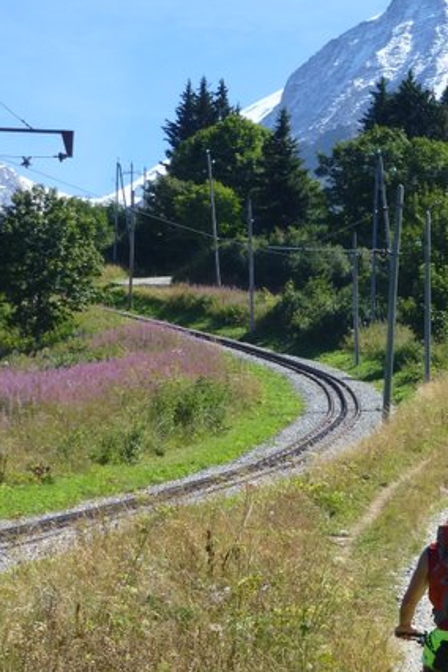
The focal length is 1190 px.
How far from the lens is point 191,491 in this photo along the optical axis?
22.4 m

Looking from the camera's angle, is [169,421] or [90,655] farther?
[169,421]

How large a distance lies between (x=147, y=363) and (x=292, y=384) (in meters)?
7.19

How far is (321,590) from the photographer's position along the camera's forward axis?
10.6 m

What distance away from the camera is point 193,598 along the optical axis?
952 cm

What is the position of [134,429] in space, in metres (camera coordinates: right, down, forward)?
(-2.11, 2.22, 28.74)

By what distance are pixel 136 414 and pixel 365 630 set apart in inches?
841

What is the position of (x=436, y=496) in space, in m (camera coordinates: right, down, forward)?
(4.02, 3.03, 22.66)

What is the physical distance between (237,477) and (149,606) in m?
15.4

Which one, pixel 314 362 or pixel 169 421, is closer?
pixel 169 421

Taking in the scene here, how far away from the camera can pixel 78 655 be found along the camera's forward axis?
26.4 feet

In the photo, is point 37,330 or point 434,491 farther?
point 37,330

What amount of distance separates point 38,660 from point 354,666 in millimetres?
2597

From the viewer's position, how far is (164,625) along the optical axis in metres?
8.62

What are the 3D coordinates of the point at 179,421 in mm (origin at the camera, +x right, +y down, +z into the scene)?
(-1209, 2321, 32709)

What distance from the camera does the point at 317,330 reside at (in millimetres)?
63350

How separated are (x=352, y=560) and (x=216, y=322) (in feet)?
183

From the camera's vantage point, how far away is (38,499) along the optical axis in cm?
2091

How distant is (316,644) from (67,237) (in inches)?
2046

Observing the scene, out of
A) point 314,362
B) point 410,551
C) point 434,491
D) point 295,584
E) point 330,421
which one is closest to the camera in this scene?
point 295,584

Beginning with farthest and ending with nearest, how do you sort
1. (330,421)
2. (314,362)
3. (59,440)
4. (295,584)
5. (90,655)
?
(314,362)
(330,421)
(59,440)
(295,584)
(90,655)

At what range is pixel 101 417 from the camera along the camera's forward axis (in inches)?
1205

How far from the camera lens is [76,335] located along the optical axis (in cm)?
5716
